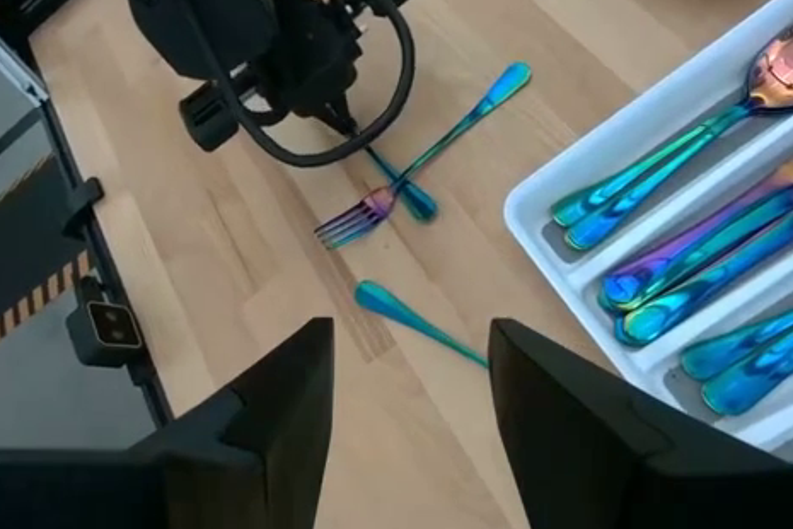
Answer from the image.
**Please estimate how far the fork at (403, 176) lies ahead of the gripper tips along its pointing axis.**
The fork at (403, 176): 12.5 in.

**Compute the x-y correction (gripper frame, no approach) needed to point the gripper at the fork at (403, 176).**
It's 0.8 in to the right and 1.8 in down.

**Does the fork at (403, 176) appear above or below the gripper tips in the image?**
The fork at (403, 176) appears above the gripper tips in the image.

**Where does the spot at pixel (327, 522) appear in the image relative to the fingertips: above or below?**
In the image, the spot at pixel (327, 522) is below the fingertips.

